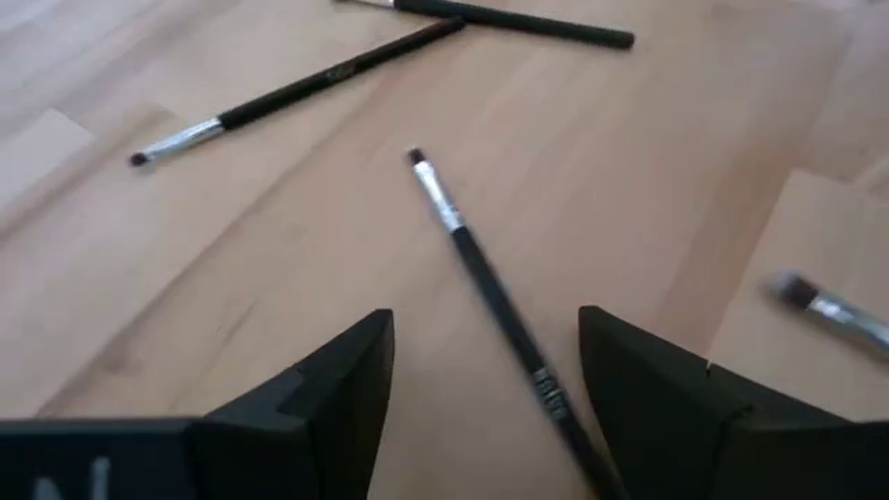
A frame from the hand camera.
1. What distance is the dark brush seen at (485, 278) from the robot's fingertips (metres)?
Looks like 0.013 metres.
